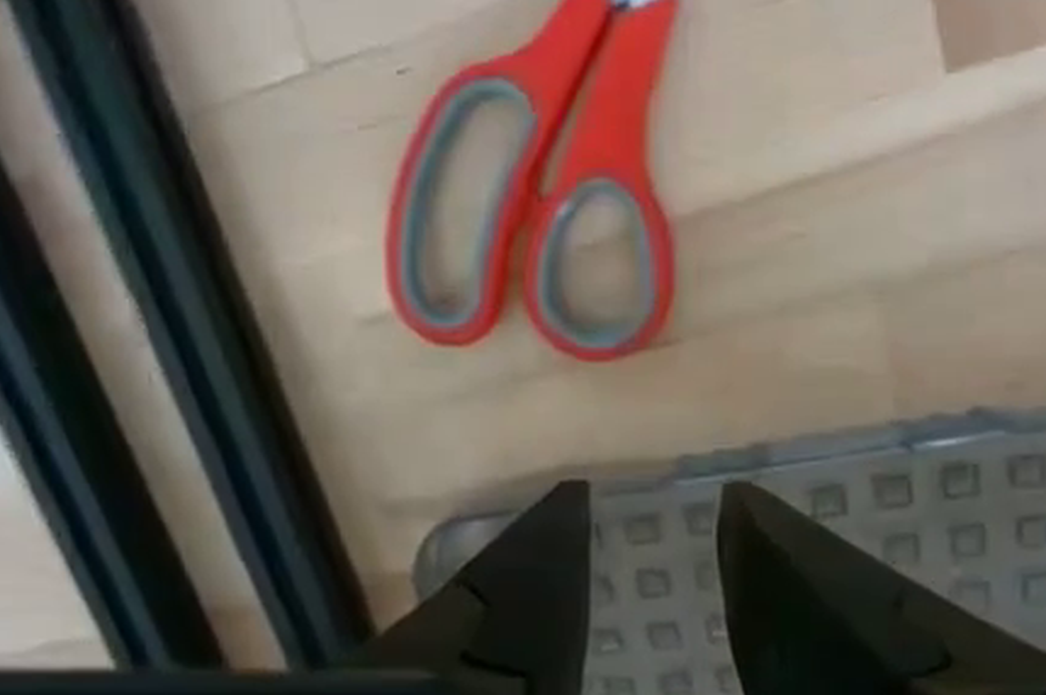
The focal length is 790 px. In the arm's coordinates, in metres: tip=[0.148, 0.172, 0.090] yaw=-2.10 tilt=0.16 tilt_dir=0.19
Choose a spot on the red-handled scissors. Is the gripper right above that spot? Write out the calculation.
Red-handled scissors: pixel (602, 44)
Where the gripper would land: (665, 371)
Error right in the image ≈ -0.016 m
Error up in the image ≈ 0.079 m
Image right, in the arm's axes = (cos(yaw), sin(yaw)) = (cos(-2.10), sin(-2.10)) = (-0.505, -0.863)
Image up, in the arm's axes = (-sin(yaw), cos(yaw)) = (0.863, -0.505)
Move = error right * image right + error up * image up = -0.016 * (-0.505, -0.863) + 0.079 * (0.863, -0.505) = (0.076, -0.026) m
Goal = tip + move = (0.148, 0.172) + (0.076, -0.026) = (0.224, 0.146) m
Distance to move = sqrt(0.076^2 + (-0.026)^2) = 0.080 m
Lined up (within 0.02 m)? 0.080 >= 0.02, so no
